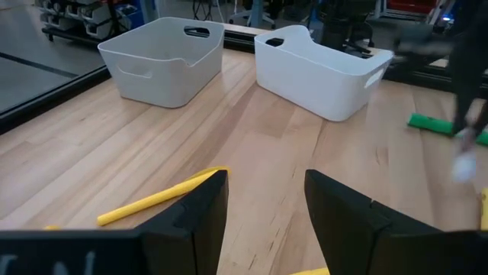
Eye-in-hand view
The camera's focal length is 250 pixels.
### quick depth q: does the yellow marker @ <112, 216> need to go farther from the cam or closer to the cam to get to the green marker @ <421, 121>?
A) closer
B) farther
B

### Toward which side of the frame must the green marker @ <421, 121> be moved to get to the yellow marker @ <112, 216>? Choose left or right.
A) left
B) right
A

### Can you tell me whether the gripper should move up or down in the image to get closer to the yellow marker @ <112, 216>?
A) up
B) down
B

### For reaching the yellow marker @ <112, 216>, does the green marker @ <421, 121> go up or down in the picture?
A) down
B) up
A

